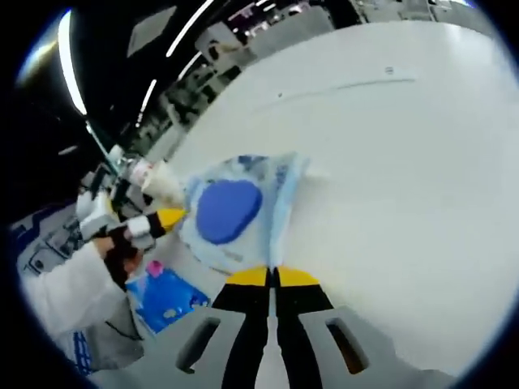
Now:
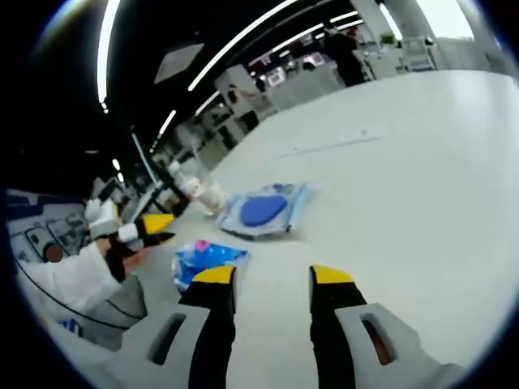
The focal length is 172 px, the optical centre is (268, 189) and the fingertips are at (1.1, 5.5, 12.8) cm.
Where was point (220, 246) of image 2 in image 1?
[175, 274]
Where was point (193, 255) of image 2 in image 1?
[146, 288]
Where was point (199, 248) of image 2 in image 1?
[152, 274]
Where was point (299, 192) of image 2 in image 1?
[280, 178]
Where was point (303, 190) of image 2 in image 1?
[288, 175]
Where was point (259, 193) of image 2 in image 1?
[221, 173]
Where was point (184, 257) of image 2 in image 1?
[136, 290]
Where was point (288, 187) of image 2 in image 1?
[260, 163]
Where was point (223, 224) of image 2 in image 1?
[181, 232]
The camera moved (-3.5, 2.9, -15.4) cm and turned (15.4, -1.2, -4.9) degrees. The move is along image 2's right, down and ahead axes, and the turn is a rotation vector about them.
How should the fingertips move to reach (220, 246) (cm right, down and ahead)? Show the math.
Match in image 1: (175, 274)
Lens distortion: too large to triangulate
Depth by eye ~ 28.8 cm
Right of the camera ~ -8.6 cm
Down from the camera ~ 10.2 cm
Offset = (right, down, depth) - fingertips = (-8.6, 10.2, 28.8) - (1.1, 5.5, 12.8) = (-9.7, 4.7, 16.0) cm
Between the fingers? no
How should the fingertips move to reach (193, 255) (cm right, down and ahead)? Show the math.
Match in image 1: (146, 288)
Lens distortion: too large to triangulate
Depth by eye ~ 27.2 cm
Right of the camera ~ -13.6 cm
Down from the camera ~ 11.9 cm
Offset = (right, down, depth) - fingertips = (-13.6, 11.9, 27.2) - (1.1, 5.5, 12.8) = (-14.7, 6.4, 14.4) cm
Between the fingers? no
